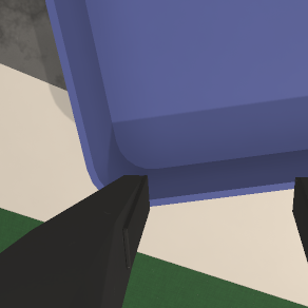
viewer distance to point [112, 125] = 33.7 centimetres.
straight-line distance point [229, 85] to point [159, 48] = 6.4 centimetres.
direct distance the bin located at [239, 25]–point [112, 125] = 13.5 centimetres.
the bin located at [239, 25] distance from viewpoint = 29.2 centimetres.
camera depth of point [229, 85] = 31.0 centimetres.
